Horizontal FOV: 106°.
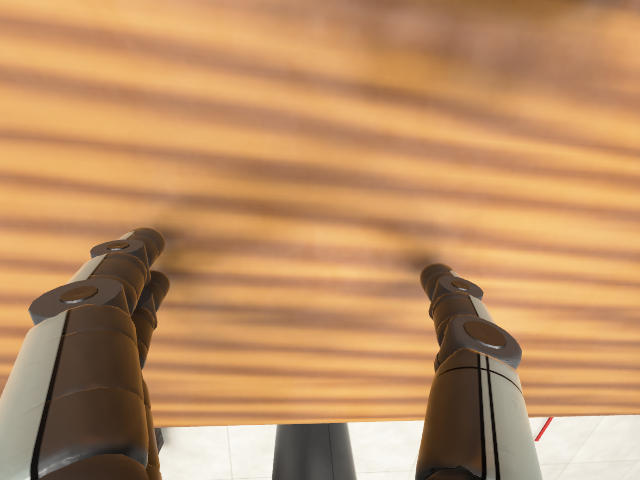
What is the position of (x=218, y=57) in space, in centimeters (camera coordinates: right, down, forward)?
(-4.3, -7.7, 10.1)

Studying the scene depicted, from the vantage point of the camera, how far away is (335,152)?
119mm

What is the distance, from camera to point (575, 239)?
0.15 m

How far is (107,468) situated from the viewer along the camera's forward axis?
0.03 meters

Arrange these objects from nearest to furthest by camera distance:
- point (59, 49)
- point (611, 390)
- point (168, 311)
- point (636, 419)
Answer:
1. point (59, 49)
2. point (168, 311)
3. point (611, 390)
4. point (636, 419)

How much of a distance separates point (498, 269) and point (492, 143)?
0.08m

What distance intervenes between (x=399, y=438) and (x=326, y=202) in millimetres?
1935

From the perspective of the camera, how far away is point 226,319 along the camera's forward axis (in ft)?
0.49

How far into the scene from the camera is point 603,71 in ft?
0.37

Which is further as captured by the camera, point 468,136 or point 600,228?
point 600,228

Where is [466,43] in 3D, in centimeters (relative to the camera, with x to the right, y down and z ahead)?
(6.5, -8.7, 10.6)

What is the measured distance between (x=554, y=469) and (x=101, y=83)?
3053 millimetres

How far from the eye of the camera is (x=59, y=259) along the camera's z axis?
5.05 inches

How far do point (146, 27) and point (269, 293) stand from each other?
5.24 inches

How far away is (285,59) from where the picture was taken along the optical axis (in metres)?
0.10

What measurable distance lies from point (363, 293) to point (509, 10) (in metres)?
0.15

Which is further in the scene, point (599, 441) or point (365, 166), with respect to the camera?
point (599, 441)

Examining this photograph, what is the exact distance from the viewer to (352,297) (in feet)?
0.49

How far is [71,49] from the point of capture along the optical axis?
0.10 meters

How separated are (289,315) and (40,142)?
14.7cm

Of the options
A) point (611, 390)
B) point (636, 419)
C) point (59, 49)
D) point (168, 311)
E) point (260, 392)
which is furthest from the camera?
point (636, 419)

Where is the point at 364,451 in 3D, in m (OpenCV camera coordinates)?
(0.283, 1.347, 1.530)

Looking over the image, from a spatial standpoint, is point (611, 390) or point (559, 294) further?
point (611, 390)
